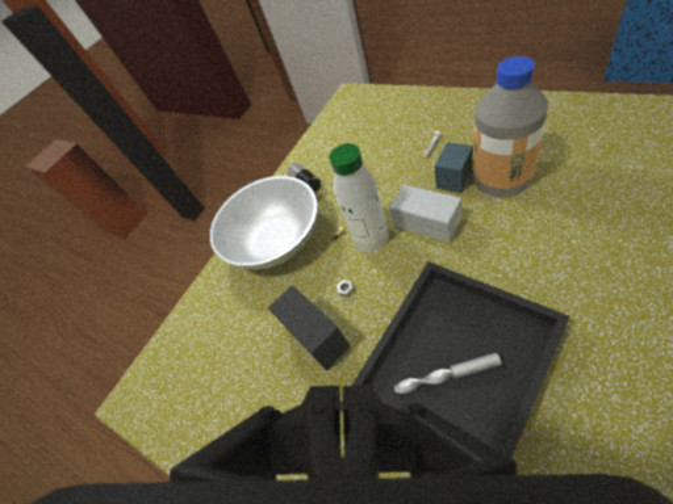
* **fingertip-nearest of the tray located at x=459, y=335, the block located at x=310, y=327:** The block.
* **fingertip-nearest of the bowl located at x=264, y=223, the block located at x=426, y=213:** The block.
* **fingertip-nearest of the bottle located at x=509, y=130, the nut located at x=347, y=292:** The nut.
